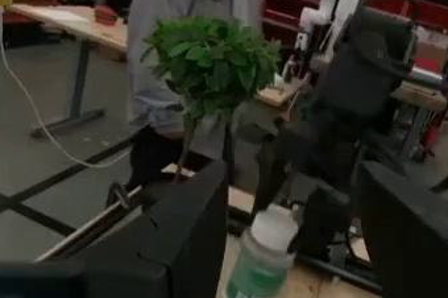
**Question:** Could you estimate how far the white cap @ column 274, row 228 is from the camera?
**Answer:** ~0.455 metres

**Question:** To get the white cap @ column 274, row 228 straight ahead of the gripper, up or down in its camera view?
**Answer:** down

